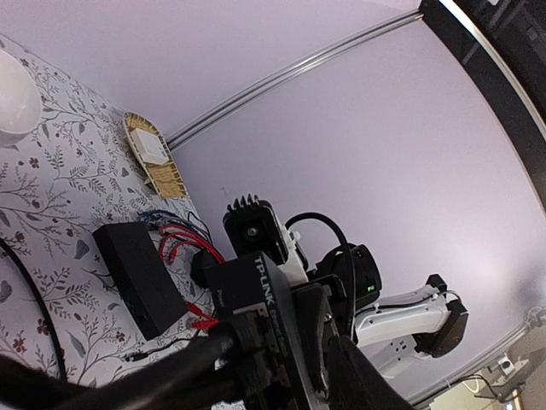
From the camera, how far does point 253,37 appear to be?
620mm

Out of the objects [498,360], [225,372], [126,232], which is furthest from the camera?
[498,360]

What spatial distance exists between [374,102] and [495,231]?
52.9 centimetres

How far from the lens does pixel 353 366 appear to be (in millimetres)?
69

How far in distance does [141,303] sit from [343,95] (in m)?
0.748

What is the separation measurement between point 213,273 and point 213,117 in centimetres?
79.0

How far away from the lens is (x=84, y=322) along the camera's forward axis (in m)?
0.248

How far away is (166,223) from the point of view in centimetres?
55.0

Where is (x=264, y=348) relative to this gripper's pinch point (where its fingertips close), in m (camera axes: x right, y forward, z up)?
(-0.002, 0.007, -0.004)

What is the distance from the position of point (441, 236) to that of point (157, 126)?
0.856 meters

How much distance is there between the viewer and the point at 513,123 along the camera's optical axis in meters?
1.688

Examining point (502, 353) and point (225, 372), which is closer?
point (225, 372)

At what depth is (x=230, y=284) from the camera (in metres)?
0.110

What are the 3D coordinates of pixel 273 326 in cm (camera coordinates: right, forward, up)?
(0.1, 10.4, -4.8)

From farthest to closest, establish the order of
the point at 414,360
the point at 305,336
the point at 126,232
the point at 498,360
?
the point at 498,360 > the point at 414,360 > the point at 126,232 > the point at 305,336

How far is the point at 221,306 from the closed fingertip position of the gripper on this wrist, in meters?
0.026

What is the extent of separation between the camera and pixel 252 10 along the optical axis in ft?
1.762

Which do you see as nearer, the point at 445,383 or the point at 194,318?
the point at 194,318

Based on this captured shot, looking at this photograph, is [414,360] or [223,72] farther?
[223,72]

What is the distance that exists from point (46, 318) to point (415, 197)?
819 millimetres

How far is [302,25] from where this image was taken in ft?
2.142

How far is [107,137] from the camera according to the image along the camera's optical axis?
0.488m

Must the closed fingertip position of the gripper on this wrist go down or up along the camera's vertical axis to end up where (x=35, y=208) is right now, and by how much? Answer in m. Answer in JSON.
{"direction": "up", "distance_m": 0.043}

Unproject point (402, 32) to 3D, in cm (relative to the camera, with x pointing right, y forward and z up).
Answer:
(44.0, 79.2, 56.3)

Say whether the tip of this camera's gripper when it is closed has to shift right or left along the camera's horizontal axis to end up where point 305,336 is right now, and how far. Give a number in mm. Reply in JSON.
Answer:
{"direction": "right", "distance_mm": 21}

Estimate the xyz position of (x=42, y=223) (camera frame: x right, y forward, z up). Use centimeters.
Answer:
(-25.6, 25.7, -2.5)

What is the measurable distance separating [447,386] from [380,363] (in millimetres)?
446
